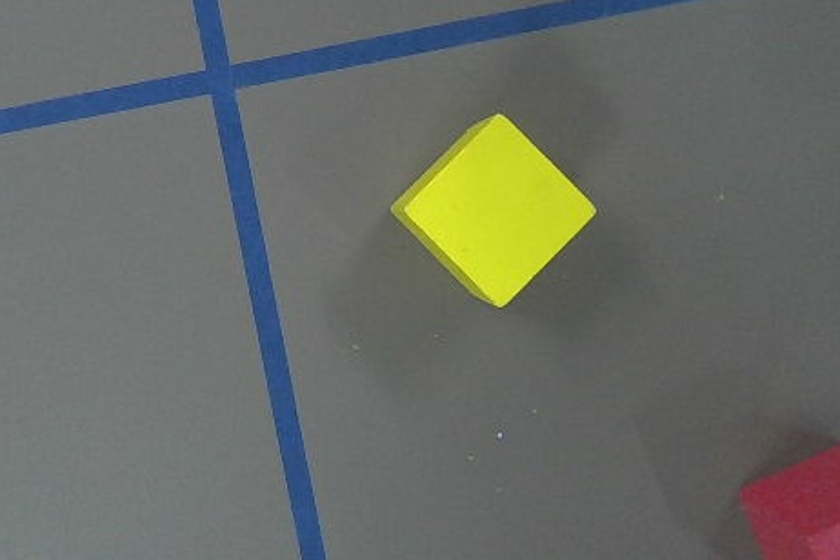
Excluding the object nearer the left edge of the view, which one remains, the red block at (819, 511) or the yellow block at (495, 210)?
the red block
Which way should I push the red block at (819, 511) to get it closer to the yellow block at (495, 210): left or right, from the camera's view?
left
